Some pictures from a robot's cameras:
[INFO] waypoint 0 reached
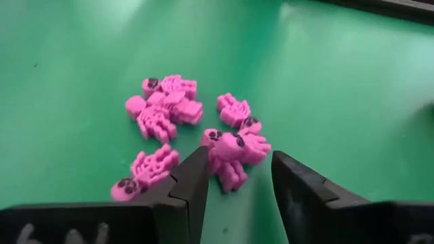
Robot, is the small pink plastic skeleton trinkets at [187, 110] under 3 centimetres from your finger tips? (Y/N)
N.
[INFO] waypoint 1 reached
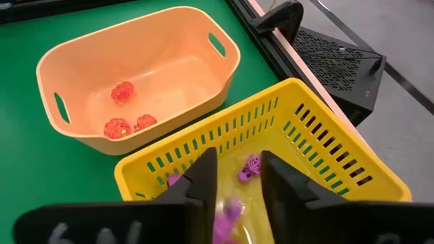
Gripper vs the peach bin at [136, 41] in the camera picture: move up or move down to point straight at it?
Up.
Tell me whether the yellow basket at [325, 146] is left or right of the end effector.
Right.
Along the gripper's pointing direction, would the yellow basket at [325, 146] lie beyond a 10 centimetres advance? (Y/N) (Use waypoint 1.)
N.
